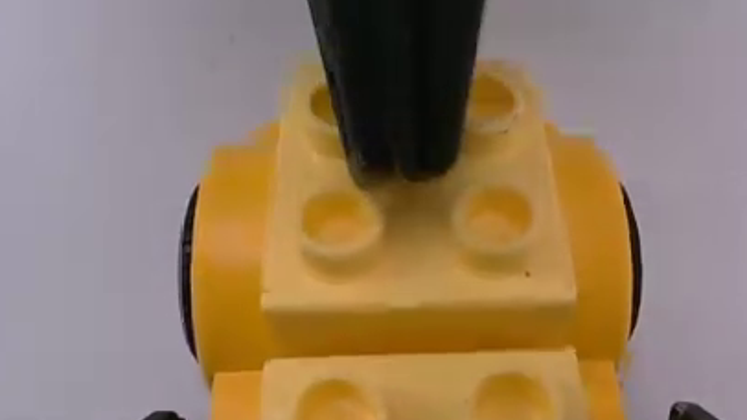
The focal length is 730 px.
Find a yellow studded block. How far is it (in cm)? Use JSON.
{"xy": [390, 268], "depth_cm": 7.5}
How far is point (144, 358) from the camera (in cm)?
11.5
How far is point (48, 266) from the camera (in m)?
0.125
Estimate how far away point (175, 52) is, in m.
0.156
